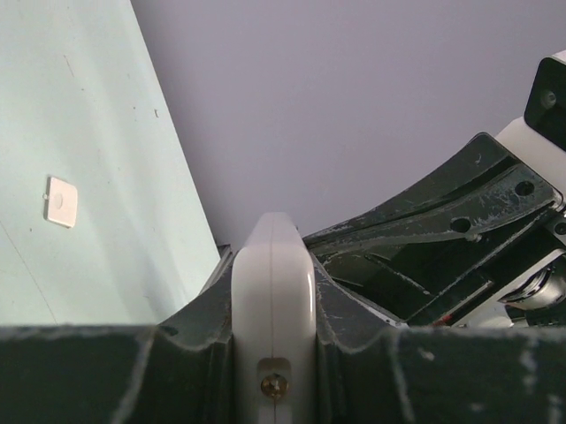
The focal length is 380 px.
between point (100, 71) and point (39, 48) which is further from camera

That's point (100, 71).

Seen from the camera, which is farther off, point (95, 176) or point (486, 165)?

Point (95, 176) is deeper.

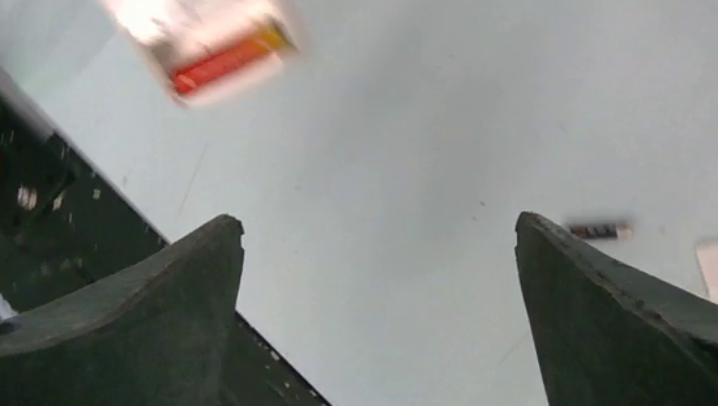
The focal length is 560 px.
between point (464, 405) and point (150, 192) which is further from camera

That's point (150, 192).

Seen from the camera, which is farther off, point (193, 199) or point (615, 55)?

Point (193, 199) is deeper.

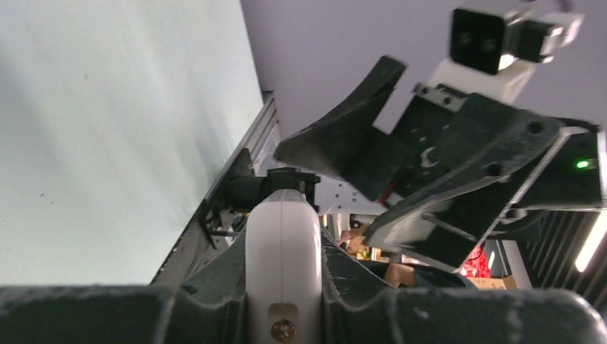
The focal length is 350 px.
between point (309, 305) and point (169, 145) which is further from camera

That's point (169, 145).

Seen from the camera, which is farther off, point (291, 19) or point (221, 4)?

Point (291, 19) is deeper.

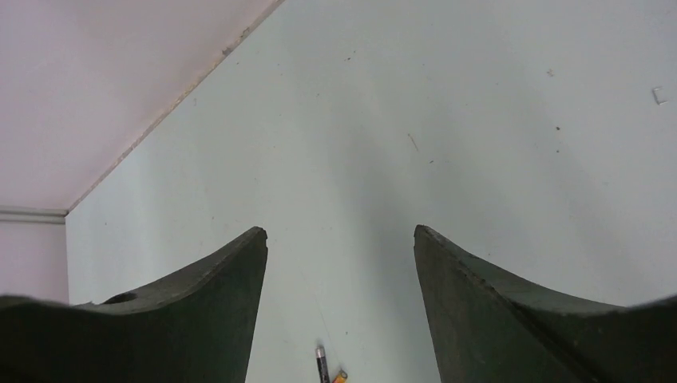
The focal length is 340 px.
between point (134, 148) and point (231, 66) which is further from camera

That's point (134, 148).

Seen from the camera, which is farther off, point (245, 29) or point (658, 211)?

Point (245, 29) is deeper.

